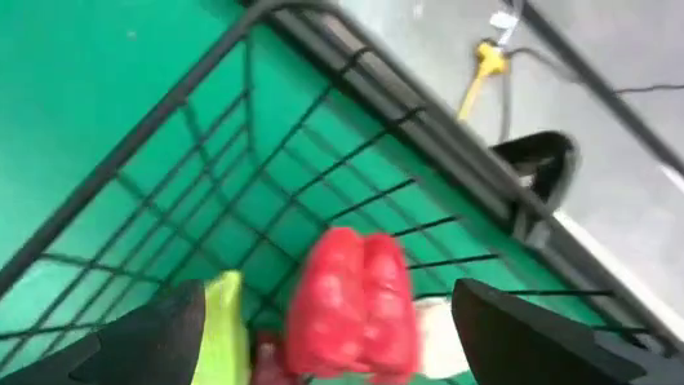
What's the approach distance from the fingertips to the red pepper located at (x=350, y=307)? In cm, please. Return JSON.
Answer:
{"result_cm": 7.9}
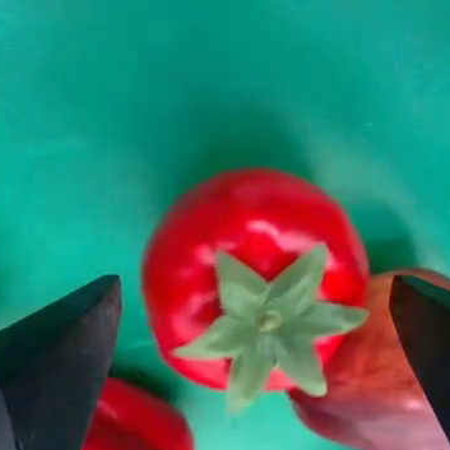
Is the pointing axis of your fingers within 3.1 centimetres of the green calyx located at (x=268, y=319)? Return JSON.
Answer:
{"result": true}
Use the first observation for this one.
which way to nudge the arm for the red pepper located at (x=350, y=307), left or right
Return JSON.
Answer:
{"result": "right"}
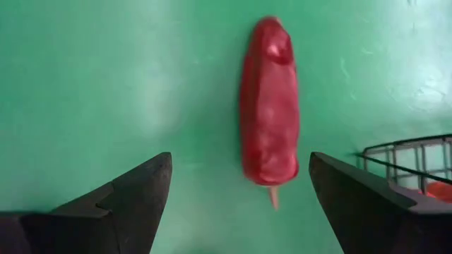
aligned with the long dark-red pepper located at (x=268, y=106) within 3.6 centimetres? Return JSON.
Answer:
{"result": true}
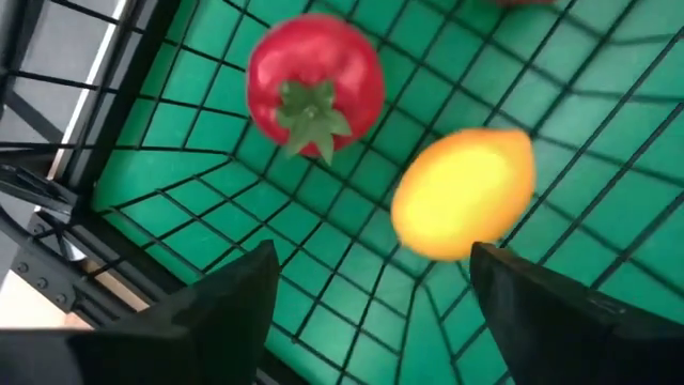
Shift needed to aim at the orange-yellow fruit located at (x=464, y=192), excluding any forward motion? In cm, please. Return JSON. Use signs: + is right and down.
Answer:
{"right_cm": 4.1, "down_cm": -0.6}
